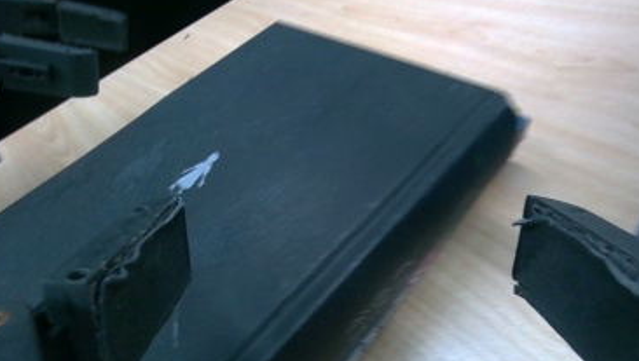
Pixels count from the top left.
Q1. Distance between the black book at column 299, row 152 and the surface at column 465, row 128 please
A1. Roughly 7.2 centimetres

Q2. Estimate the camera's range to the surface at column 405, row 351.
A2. Roughly 16.1 centimetres

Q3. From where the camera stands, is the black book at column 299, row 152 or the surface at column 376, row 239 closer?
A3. The surface at column 376, row 239

